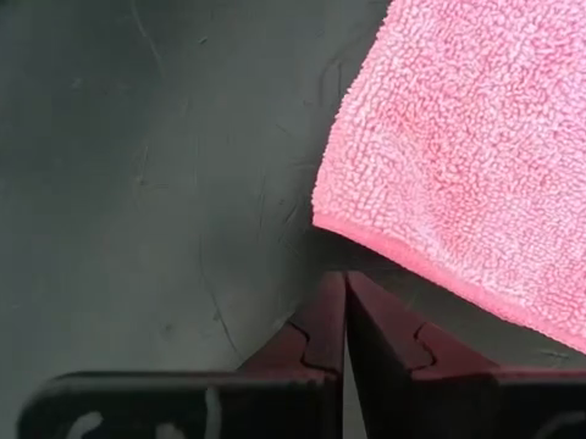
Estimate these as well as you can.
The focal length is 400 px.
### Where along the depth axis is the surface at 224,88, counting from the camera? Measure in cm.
Approx. 15.2 centimetres

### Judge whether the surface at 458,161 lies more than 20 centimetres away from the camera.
No

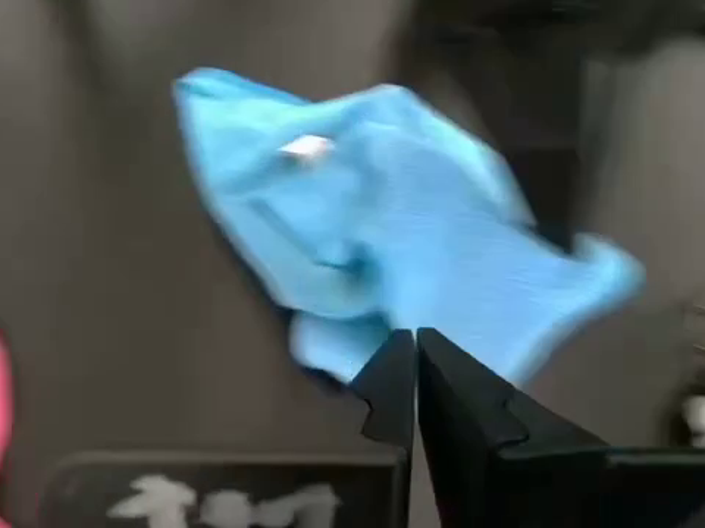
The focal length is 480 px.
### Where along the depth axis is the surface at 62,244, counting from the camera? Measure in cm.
Approx. 26.1 centimetres

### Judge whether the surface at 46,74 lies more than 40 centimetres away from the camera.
No

